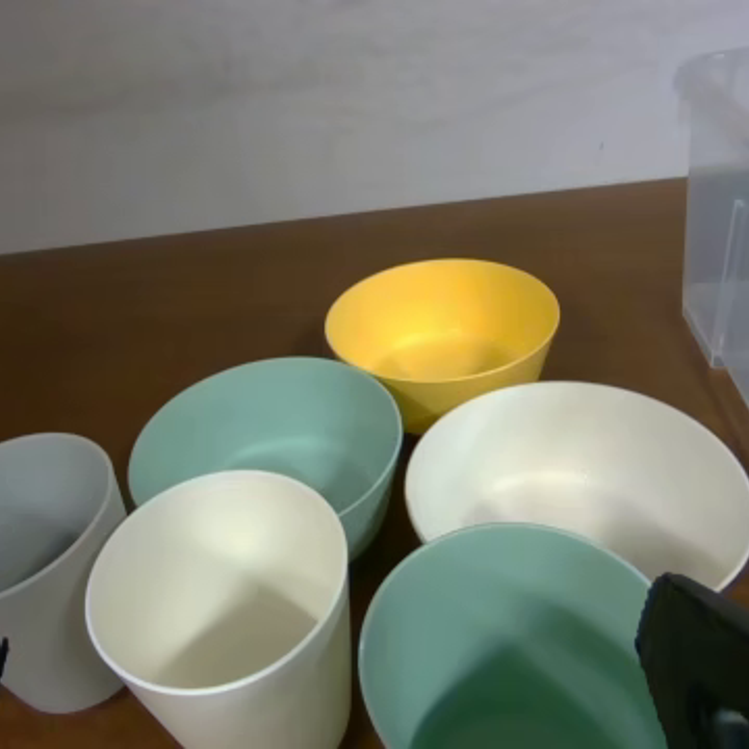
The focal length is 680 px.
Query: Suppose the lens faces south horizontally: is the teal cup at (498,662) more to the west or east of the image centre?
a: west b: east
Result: a
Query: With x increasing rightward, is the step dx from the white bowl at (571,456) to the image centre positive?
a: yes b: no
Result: b
